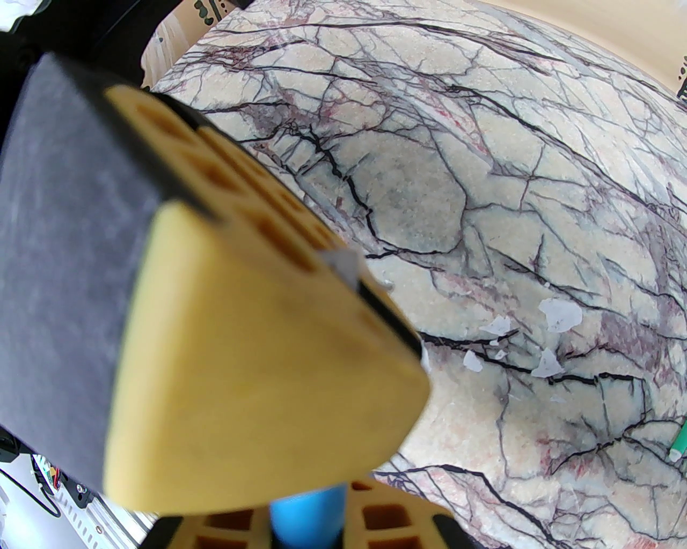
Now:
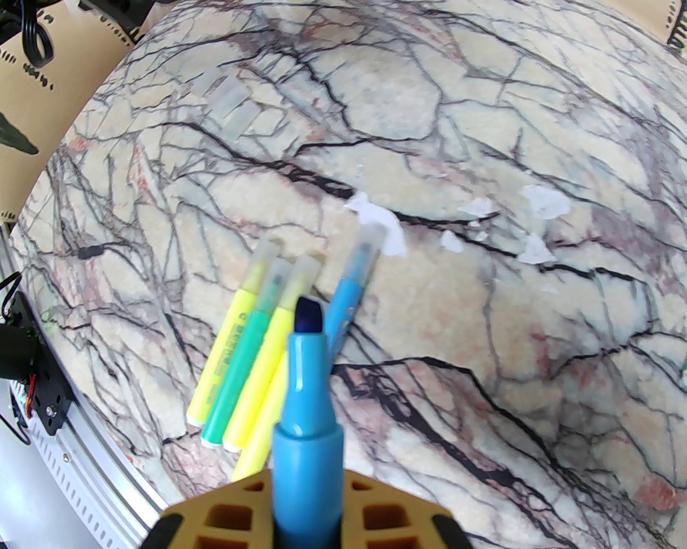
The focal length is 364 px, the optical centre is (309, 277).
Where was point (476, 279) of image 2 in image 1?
[492, 395]
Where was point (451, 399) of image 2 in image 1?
[465, 497]
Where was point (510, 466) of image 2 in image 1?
[512, 543]
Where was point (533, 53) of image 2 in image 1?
[555, 140]
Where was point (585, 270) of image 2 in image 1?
[590, 377]
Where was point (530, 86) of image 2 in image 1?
[552, 182]
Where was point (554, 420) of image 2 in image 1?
[551, 505]
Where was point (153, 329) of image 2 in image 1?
hidden
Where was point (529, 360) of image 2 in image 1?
[533, 461]
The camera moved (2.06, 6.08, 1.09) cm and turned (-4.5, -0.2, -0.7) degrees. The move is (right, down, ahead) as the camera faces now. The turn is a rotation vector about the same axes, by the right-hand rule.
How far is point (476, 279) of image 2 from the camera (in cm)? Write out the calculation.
Same point in image 1: (492, 395)
Lens distortion: too large to triangulate
Depth ≈ 19.6 cm
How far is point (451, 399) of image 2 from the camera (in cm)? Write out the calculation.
Same point in image 1: (465, 497)
Lens distortion: too large to triangulate
Depth ≈ 18.3 cm
